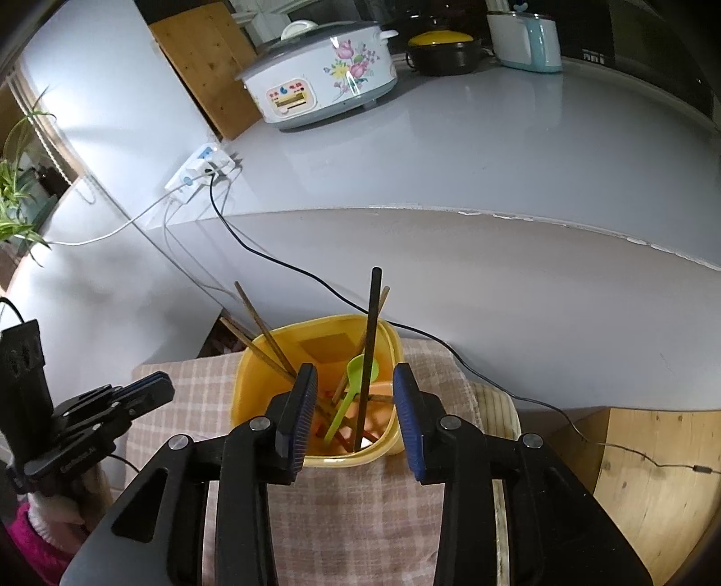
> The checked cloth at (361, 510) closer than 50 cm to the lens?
yes
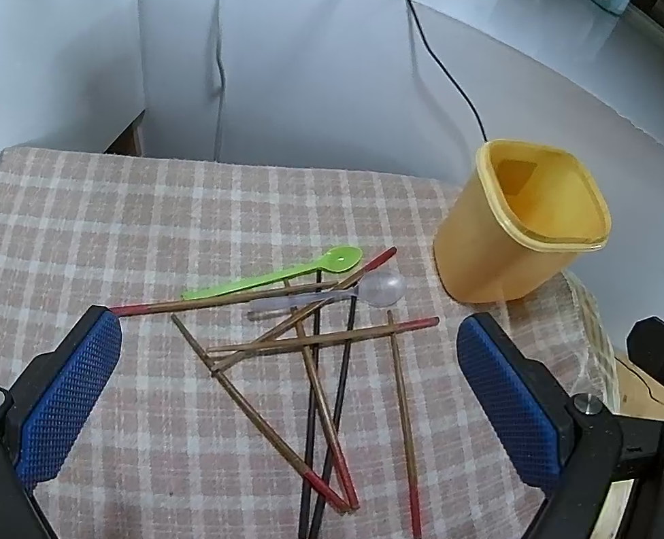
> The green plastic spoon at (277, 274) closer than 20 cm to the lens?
no
